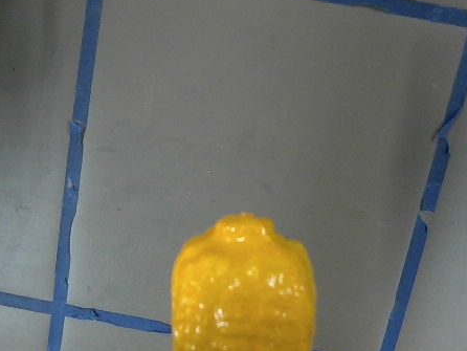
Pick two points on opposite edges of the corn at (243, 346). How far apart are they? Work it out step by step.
Actual size ≈ 4.0 cm
Endpoints: (174, 346), (311, 346)
Size in pixels = 311 − 174 = 137 px
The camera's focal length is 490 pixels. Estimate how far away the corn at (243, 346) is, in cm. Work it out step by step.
Depth = focal length × actual size ÷ size in pixels = 490 × 4.0 ÷ 137 = 14.3 cm
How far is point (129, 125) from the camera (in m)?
0.32
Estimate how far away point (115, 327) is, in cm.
35.1
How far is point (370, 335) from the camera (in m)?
0.34
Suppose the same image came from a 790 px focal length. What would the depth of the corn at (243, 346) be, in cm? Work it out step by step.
Depth = focal length × actual size ÷ size in pixels = 790 × 4.0 ÷ 137 = 23.1 cm
